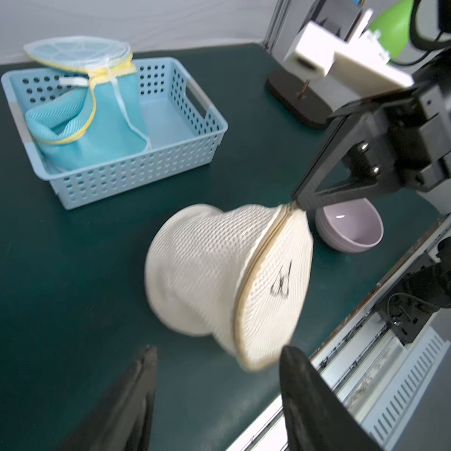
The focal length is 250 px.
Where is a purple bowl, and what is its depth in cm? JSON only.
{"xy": [349, 224], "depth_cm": 47.6}
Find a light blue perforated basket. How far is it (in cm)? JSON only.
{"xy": [186, 124], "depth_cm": 53.0}
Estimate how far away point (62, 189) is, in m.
0.335
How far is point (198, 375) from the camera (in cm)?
31.5
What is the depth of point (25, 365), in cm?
27.9
